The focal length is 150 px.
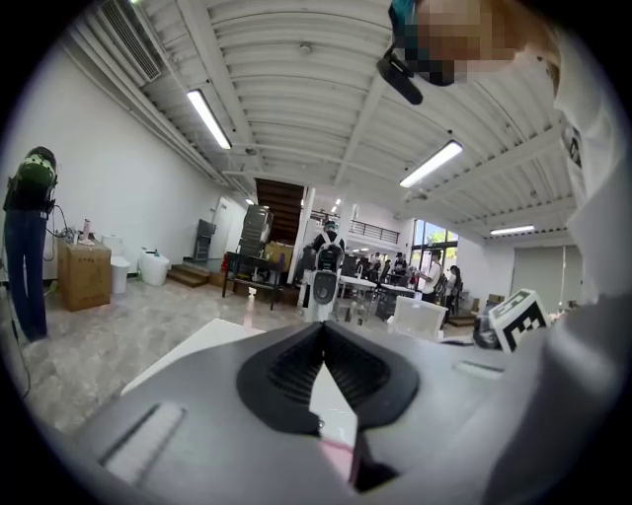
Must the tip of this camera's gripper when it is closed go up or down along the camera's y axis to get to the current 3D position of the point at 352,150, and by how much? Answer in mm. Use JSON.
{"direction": "up", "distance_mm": 1543}

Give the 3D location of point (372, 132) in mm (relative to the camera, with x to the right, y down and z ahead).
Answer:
(710, -1606, 1640)

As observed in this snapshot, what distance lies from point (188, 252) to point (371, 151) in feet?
15.006

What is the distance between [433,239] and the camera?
182.63 inches

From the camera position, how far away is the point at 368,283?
2.878 meters

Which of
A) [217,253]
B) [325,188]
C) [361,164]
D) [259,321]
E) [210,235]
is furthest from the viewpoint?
[217,253]

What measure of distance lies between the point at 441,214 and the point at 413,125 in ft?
9.708

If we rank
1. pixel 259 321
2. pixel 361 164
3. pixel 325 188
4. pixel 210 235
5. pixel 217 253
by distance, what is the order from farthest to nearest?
pixel 217 253
pixel 210 235
pixel 325 188
pixel 361 164
pixel 259 321

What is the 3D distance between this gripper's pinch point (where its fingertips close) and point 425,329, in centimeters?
150.3

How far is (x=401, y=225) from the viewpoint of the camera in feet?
15.003

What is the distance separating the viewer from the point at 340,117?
152.5 centimetres

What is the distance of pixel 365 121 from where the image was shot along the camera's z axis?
1367mm

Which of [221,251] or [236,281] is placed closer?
[236,281]

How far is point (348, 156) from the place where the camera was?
6.822ft

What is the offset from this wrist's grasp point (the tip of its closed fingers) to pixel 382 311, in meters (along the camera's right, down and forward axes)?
(1.448, 1.379, 3.074)

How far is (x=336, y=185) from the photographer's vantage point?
10.121ft

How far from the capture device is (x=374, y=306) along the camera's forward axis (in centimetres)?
358.2

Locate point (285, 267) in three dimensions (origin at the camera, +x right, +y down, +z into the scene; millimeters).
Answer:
(-735, 372, 3087)

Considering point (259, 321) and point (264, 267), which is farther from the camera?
point (264, 267)

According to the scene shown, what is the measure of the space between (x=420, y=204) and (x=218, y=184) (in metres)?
5.553

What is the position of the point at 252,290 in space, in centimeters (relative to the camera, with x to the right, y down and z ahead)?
(-39.1, 23.1, 79.0)

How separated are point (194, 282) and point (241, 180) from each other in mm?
2842

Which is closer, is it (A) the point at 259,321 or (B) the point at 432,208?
(A) the point at 259,321

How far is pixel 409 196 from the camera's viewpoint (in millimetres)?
3033

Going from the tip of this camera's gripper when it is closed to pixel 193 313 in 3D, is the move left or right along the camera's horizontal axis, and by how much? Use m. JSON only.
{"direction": "left", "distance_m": 1.709}

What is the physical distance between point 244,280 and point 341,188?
2770 mm

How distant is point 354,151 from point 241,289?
3.213m
